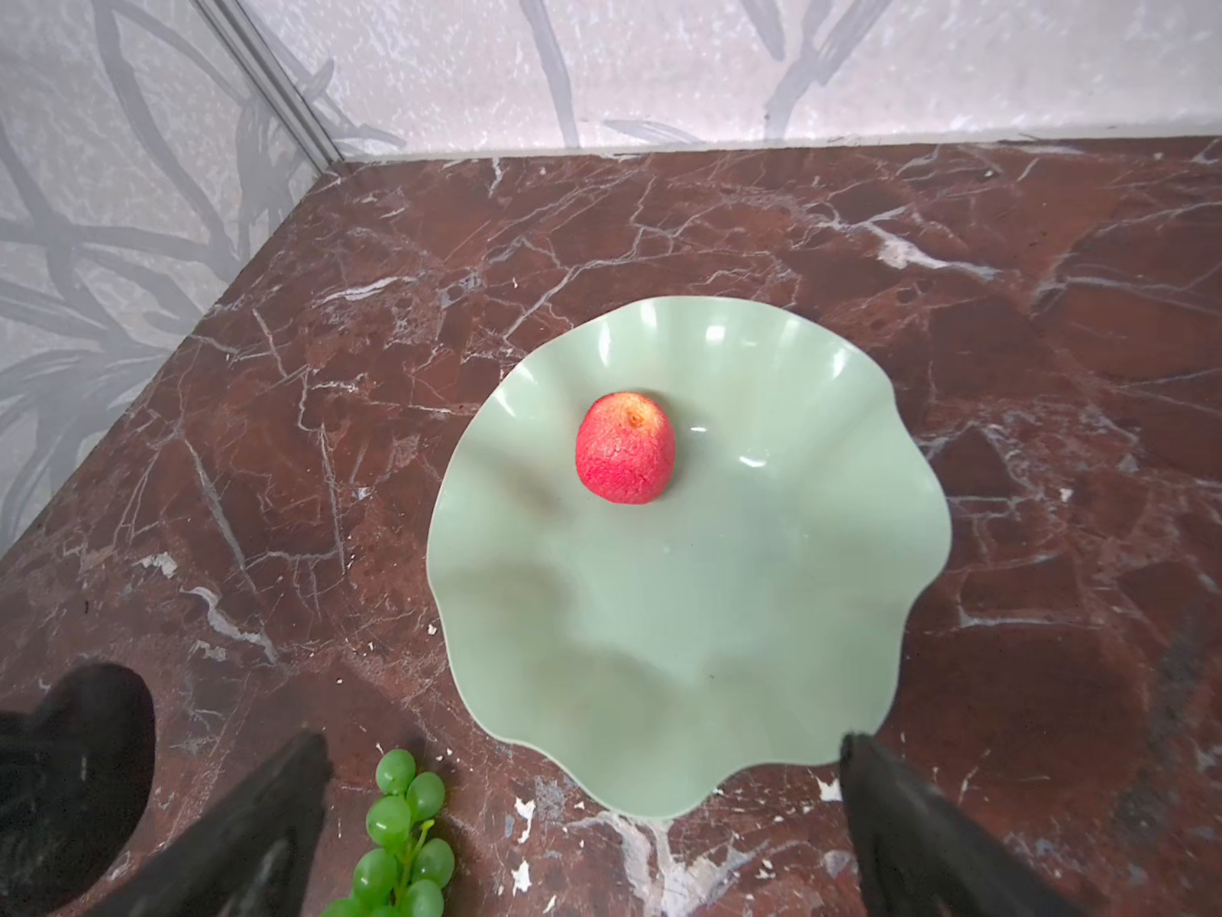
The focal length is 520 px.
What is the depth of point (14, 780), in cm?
19.9
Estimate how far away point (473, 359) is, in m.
0.412
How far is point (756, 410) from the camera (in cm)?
27.7
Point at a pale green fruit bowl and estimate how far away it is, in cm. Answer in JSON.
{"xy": [654, 620], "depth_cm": 26.4}
